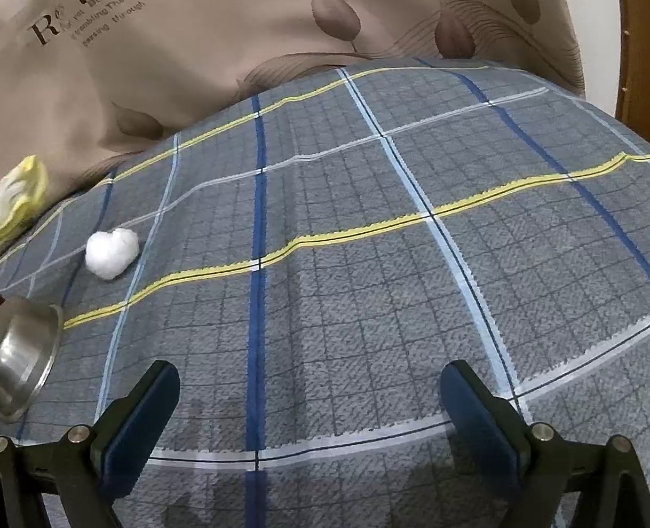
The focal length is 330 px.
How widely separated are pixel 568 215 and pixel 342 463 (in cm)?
17.0

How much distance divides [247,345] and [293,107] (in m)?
0.263

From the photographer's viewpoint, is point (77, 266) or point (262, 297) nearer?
point (262, 297)

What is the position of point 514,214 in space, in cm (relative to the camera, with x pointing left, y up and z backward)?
(-10.6, 2.7, -16.0)

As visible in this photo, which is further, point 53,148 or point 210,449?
point 53,148

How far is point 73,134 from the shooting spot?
0.329 m

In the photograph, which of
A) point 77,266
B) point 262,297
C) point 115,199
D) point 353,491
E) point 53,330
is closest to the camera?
point 353,491

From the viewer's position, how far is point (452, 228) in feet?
0.550

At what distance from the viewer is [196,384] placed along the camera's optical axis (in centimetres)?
14.3

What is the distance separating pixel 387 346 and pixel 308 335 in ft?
0.120

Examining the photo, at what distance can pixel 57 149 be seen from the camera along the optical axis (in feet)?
1.093

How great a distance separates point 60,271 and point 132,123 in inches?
8.14

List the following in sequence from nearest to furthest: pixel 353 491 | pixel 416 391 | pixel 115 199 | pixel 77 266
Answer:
pixel 353 491
pixel 416 391
pixel 77 266
pixel 115 199

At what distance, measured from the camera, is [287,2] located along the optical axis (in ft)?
0.967

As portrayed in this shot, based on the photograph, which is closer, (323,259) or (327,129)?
(323,259)

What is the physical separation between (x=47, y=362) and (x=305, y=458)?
8.70 inches

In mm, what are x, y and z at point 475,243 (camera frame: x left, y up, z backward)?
(-77, 11, -156)

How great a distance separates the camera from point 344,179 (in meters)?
0.224

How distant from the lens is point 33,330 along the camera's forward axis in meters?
0.181

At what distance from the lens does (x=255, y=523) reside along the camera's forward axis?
9.3 centimetres

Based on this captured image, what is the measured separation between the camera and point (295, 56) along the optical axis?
1.137ft

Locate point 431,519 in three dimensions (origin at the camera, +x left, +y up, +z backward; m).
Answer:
(-0.037, -0.085, -0.081)

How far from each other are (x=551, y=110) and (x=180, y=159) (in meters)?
0.376
